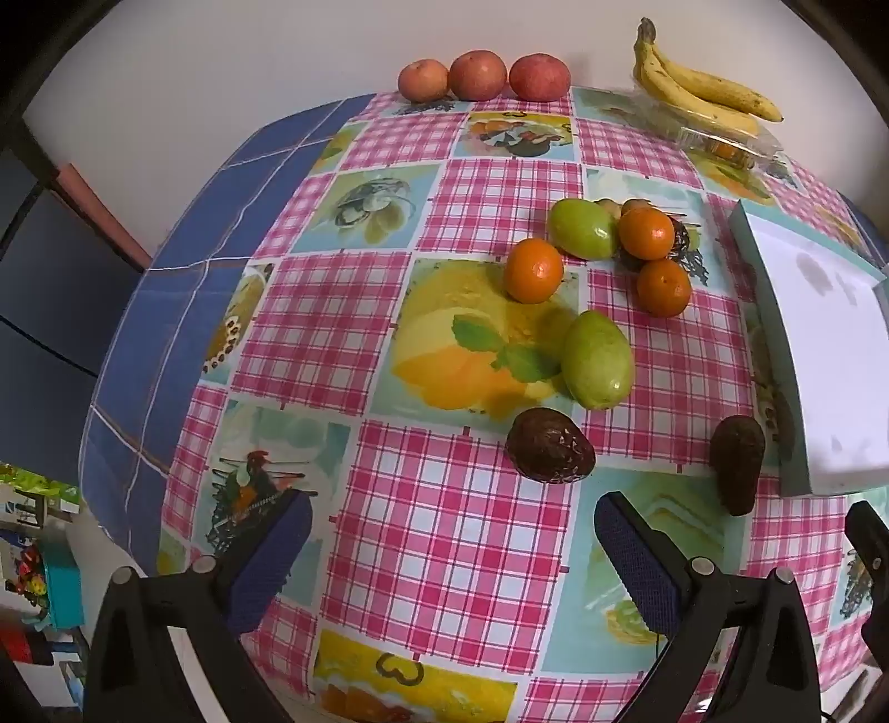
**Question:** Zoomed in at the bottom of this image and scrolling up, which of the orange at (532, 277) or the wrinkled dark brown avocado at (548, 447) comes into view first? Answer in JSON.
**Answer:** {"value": "the wrinkled dark brown avocado"}

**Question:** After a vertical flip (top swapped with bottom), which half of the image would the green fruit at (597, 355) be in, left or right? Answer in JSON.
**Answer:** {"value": "right"}

